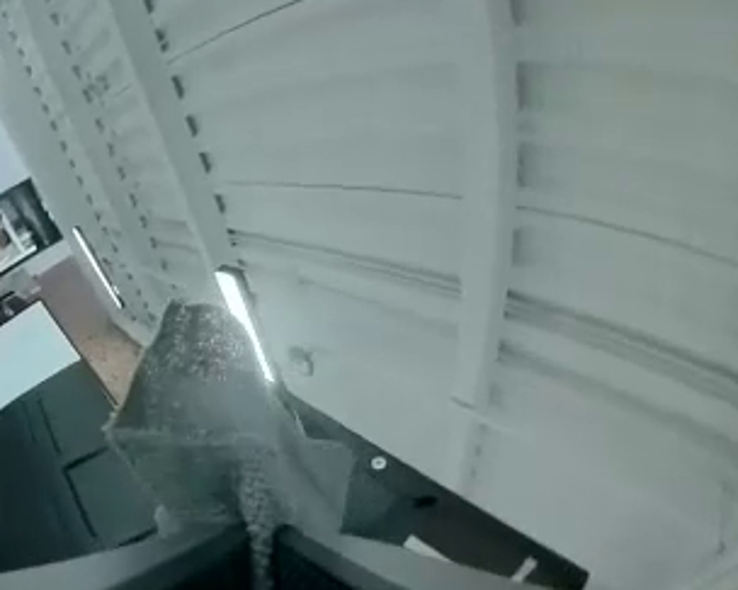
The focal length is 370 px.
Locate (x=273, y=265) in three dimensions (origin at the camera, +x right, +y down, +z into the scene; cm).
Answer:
(-57.5, -18.6, 219.1)

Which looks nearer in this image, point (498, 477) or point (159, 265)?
point (498, 477)

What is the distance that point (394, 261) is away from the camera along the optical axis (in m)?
1.63

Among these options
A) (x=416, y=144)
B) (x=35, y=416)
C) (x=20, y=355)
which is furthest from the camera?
(x=20, y=355)

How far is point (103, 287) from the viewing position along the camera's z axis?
3884 mm

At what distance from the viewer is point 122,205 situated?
2957 mm

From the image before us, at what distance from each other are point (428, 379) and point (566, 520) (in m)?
1.09

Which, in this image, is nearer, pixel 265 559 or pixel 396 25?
pixel 265 559

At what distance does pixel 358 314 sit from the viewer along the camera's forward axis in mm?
1962

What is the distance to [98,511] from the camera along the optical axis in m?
0.28

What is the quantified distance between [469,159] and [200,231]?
170.9 cm

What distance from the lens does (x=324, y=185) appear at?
1.63 meters

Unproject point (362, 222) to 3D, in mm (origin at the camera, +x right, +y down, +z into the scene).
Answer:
(-21, -316, 1617)

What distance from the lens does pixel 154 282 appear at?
11.555ft

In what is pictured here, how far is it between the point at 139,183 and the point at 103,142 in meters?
0.60

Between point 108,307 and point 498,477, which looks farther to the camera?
point 108,307

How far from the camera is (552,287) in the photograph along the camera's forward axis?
129.0cm

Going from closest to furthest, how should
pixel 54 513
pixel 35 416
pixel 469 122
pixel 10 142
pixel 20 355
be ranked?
pixel 54 513, pixel 35 416, pixel 469 122, pixel 20 355, pixel 10 142

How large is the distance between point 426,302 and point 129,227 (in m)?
2.99

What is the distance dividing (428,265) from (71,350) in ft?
7.54

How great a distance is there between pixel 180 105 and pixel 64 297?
406.3 centimetres

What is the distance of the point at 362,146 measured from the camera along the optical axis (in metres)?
1.41

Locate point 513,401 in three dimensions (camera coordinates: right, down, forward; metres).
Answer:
(0.660, 0.458, 1.621)
